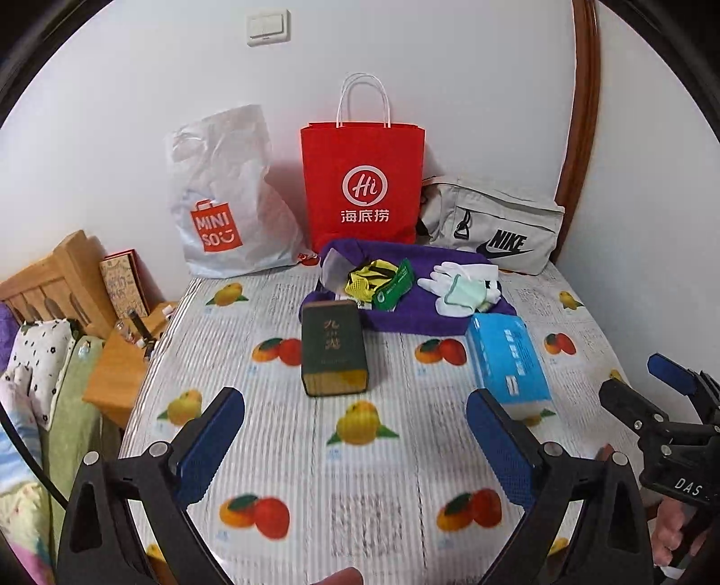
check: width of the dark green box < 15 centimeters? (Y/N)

Y

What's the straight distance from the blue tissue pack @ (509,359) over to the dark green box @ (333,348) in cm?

Around 23.1 centimeters

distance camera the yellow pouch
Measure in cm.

Around 48.1 centimeters

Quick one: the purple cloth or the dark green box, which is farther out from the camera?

The purple cloth

